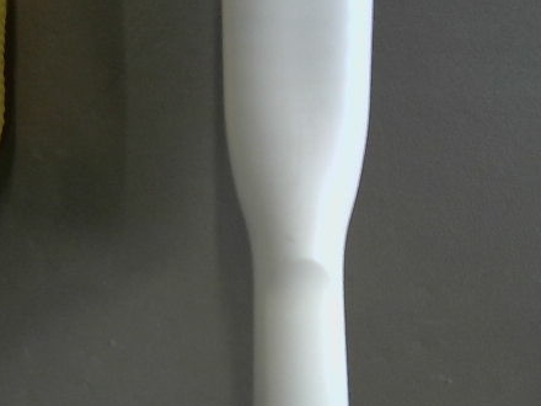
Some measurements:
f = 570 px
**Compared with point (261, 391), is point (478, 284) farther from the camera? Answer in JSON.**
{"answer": true}

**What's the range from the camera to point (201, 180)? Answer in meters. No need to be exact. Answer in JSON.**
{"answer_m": 0.24}

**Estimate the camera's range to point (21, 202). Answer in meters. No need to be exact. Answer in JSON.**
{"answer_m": 0.25}

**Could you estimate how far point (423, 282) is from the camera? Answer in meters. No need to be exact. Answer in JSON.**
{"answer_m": 0.23}

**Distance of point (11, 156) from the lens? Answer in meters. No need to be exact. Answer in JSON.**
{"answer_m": 0.25}

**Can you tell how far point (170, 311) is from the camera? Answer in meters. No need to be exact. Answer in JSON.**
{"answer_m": 0.25}

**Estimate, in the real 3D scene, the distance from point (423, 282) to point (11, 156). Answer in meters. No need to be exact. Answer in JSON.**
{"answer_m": 0.19}

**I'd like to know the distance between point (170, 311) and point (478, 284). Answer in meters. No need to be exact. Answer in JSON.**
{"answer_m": 0.13}

